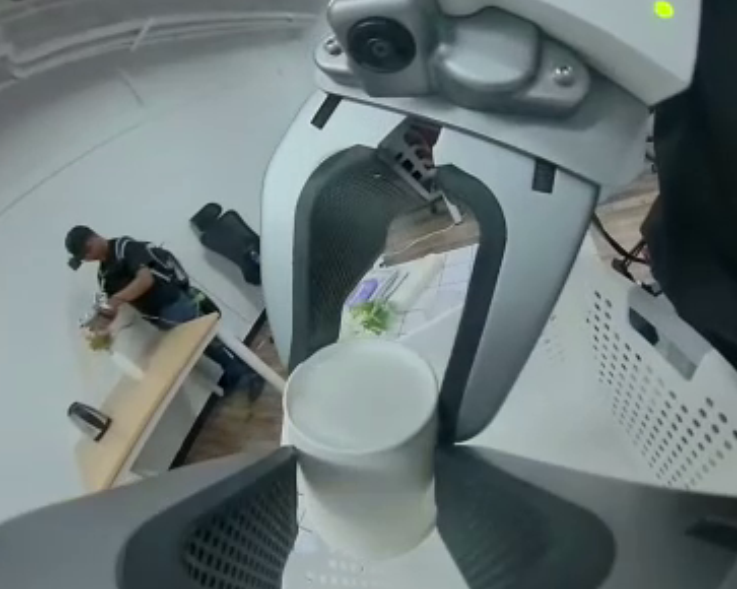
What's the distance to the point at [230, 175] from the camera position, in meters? ~2.90 meters.
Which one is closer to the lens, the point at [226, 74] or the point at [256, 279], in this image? The point at [256, 279].
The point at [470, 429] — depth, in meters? ~0.11 meters.
